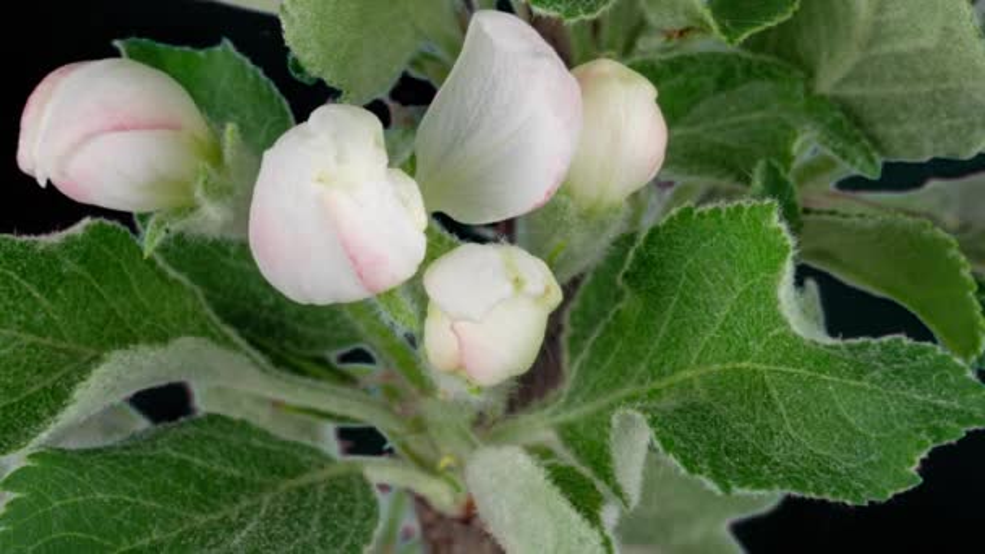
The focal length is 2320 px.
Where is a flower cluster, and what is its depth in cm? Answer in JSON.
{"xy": [373, 201], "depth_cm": 16.3}
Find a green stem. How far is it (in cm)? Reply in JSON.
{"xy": [326, 400], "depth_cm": 20.7}
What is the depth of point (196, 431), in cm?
19.7
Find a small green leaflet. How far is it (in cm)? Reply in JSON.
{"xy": [744, 117], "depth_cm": 20.6}
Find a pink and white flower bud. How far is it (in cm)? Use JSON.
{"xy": [499, 125], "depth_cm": 17.2}
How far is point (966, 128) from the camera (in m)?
0.200
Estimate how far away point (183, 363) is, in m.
0.197
